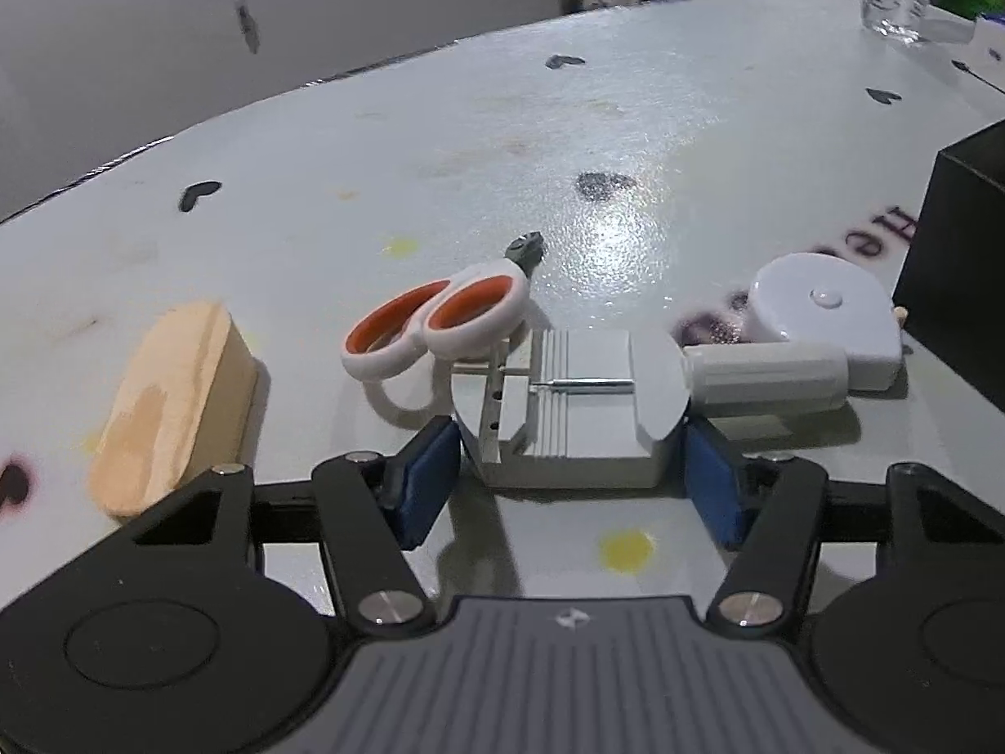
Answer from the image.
Q1. Which side edge of the image does the white handle fail to be nearer to than the wooden block located at (x=172, y=415), left or right?
A1. left

Q2. Should a person facing the camera turn right to look at the white handle?
A2. no

Q3. To put the wooden block located at (x=172, y=415) on the opposite side of the white tape measure in the camera's view, should it be moved left or right?
A3. right

Q4. Which way should the white tape measure slide to get closer to the centre of the photo, right or left?
A4. left

